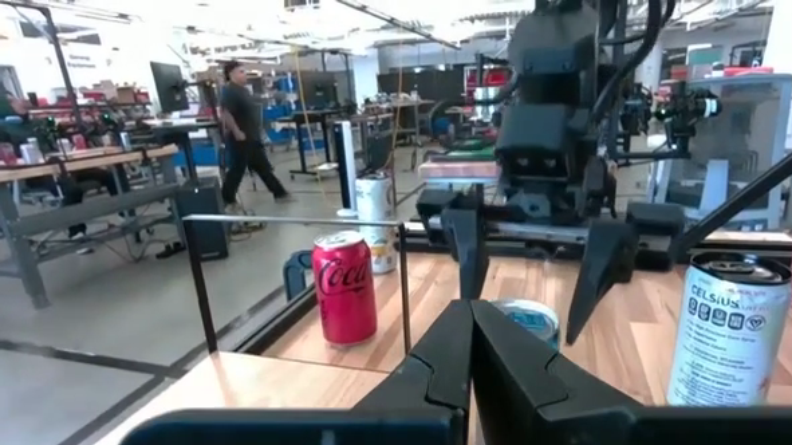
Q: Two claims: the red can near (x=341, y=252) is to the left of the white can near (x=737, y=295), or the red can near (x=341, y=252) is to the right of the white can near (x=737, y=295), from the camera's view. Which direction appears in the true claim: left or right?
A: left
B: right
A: A
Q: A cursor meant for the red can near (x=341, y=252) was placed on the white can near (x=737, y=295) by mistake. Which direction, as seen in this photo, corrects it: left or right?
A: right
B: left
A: B
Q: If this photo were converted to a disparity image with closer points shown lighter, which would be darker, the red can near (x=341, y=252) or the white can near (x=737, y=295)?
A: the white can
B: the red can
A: B
